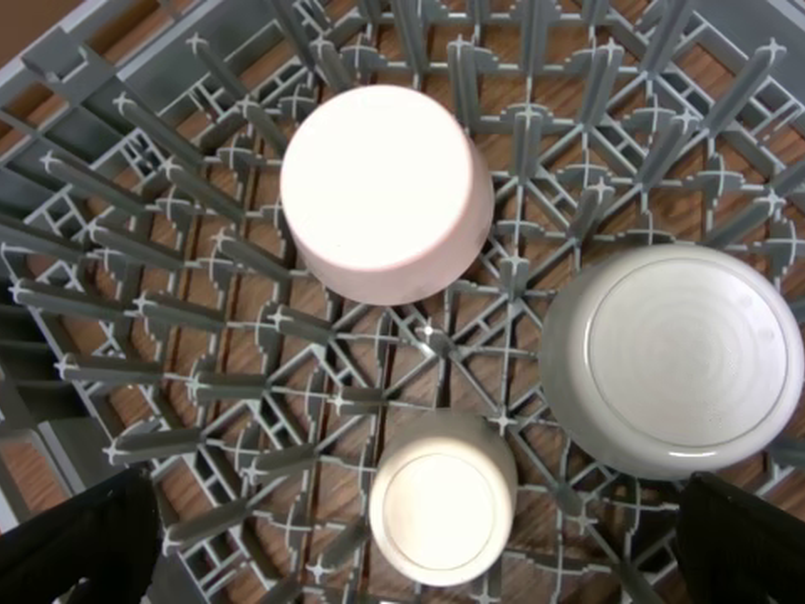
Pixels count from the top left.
The breadth of the bowl at x=384, y=188 is about 0.10 m.
As the crow flies, the small cup at x=441, y=507 to the bowl at x=384, y=188 is 0.15 m.
Looking through the camera, the small cup at x=441, y=507 is about 0.22 m away.
Of the bowl at x=384, y=188 and the rack at x=54, y=252, the one farther from the camera is the rack.
